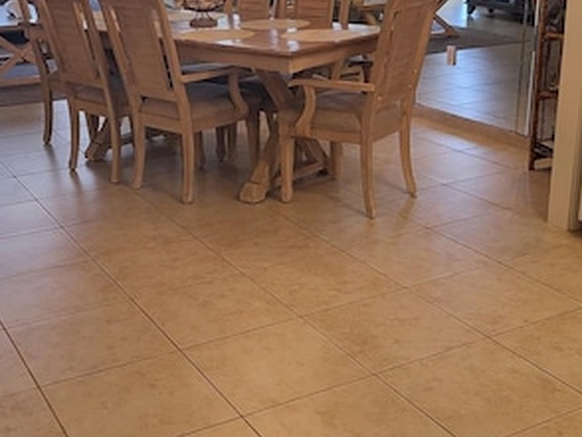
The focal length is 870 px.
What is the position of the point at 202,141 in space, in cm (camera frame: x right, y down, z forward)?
(-50, -44, 493)

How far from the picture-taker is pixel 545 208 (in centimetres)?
378

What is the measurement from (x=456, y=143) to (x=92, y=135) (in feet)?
6.51

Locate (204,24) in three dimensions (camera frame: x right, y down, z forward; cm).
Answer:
(-42, -94, 425)

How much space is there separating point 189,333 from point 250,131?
1.84 metres

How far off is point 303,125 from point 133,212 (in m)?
0.84

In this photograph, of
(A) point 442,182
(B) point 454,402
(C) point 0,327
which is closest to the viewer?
(B) point 454,402

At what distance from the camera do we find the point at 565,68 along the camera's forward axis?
3338 mm

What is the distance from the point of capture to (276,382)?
8.08 feet

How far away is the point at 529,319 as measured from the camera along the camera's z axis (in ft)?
9.20

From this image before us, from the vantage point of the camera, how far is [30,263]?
10.8 feet

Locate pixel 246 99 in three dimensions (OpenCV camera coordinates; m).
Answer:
(-0.21, -0.57, 4.21)

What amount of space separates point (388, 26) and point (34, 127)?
2.64 meters

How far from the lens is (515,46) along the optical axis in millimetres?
5483

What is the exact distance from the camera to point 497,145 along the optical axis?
15.7ft

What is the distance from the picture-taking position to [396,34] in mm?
3609

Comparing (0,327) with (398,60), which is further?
(398,60)

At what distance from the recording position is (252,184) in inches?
156

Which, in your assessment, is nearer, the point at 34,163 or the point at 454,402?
the point at 454,402

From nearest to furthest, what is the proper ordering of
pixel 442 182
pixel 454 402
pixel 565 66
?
pixel 454 402, pixel 565 66, pixel 442 182

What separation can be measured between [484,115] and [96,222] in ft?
8.21

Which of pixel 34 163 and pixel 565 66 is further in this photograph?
pixel 34 163

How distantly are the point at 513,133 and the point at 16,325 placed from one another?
9.81ft
